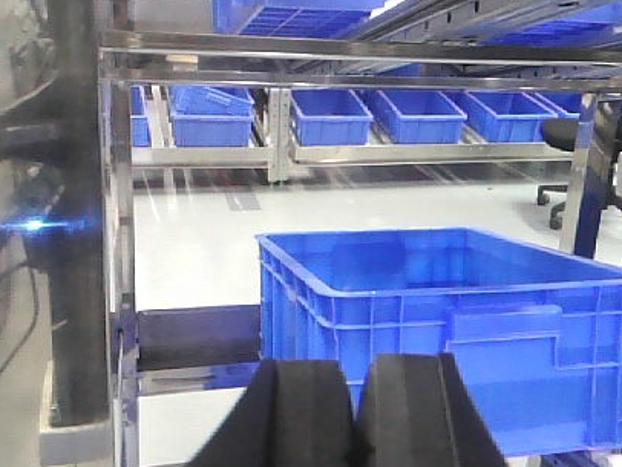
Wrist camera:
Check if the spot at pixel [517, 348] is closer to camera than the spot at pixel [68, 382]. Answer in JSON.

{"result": false}

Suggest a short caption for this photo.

Gripper facing a blue plastic crate

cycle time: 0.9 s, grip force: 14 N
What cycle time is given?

The cycle time is 0.9 s.

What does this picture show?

A large blue plastic crate sits in front of a dark gripper, with metal racks holding more blue crates in the background.

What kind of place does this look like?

A warehouse or industrial workspace

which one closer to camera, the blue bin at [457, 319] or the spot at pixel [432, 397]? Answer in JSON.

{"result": "spot at pixel [432, 397]"}

